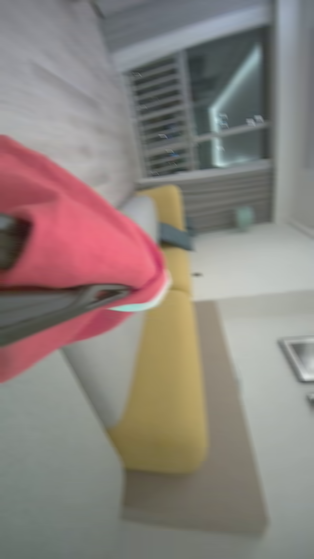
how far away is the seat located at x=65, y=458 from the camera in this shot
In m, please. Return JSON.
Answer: {"estimate_m": 0.49}
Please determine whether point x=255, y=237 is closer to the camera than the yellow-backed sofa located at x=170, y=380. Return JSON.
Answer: {"estimate": false}
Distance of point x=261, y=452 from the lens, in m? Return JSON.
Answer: {"estimate_m": 1.30}
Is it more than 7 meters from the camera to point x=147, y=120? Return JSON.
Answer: {"estimate": false}
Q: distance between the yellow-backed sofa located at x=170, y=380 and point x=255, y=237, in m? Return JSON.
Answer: {"estimate_m": 2.84}
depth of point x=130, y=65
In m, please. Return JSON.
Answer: {"estimate_m": 2.97}
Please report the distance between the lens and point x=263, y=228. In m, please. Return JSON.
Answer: {"estimate_m": 3.57}
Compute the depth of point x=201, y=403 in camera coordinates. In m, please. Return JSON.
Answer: {"estimate_m": 1.01}
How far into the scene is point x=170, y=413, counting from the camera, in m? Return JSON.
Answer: {"estimate_m": 0.95}
